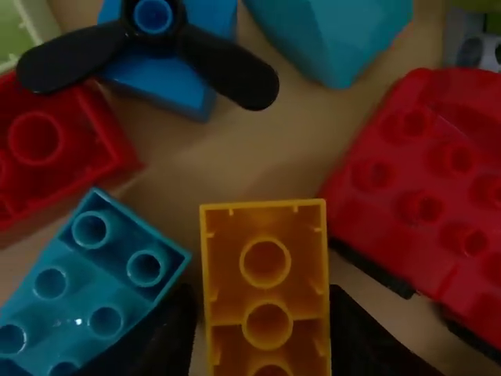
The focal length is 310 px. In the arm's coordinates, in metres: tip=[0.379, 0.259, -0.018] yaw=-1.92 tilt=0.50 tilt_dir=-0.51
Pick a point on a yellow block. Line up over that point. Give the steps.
Yellow block: pixel (265, 227)
Where the gripper would land: (258, 301)
Error right in the image ~ 0.001 m
Error up in the image ~ 0.024 m
Image right, in the arm's axes = (cos(yaw), sin(yaw)) = (cos(-1.92), sin(-1.92)) = (-0.342, -0.940)
Image up, in the arm's axes = (-sin(yaw), cos(yaw)) = (0.940, -0.342)
Move = error right * image right + error up * image up = 0.001 * (-0.342, -0.940) + 0.024 * (0.940, -0.342) = (0.022, -0.009) m
Goal = tip + move = (0.379, 0.259) + (0.022, -0.009) = (0.401, 0.250) m
Length of the move = sqrt(0.022**2 + (-0.009)**2) = 0.024 m
Lined up to begin with (within 0.02 m)? 0.024 >= 0.02, so no
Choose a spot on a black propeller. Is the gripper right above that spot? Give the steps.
Black propeller: pixel (228, 66)
Where the gripper would land: (258, 301)
Error right in the image ~ -0.009 m
Error up in the image ~ 0.064 m
Image right, in the arm's axes = (cos(yaw), sin(yaw)) = (cos(-1.92), sin(-1.92)) = (-0.342, -0.940)
Image up, in the arm's axes = (-sin(yaw), cos(yaw)) = (0.940, -0.342)
Move = error right * image right + error up * image up = -0.009 * (-0.342, -0.940) + 0.064 * (0.940, -0.342) = (0.063, -0.013) m
Goal = tip + move = (0.379, 0.259) + (0.063, -0.013) = (0.442, 0.246) m
Length of the move = sqrt(0.063**2 + (-0.013)**2) = 0.064 m
Lined up (within 0.02 m)? 0.064 >= 0.02, so no
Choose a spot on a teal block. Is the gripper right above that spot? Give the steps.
Teal block: pixel (90, 274)
Where the gripper would land: (258, 301)
Error right in the image ~ -0.045 m
Error up in the image ~ 0.012 m
Image right, in the arm's axes = (cos(yaw), sin(yaw)) = (cos(-1.92), sin(-1.92)) = (-0.342, -0.940)
Image up, in the arm's axes = (-sin(yaw), cos(yaw)) = (0.940, -0.342)
Move = error right * image right + error up * image up = -0.045 * (-0.342, -0.940) + 0.012 * (0.940, -0.342) = (0.027, 0.038) m
Goal = tip + move = (0.379, 0.259) + (0.027, 0.038) = (0.406, 0.297) m
Length of the move = sqrt(0.027**2 + 0.038**2) = 0.047 m
Lined up (within 0.02 m)? 0.047 >= 0.02, so no
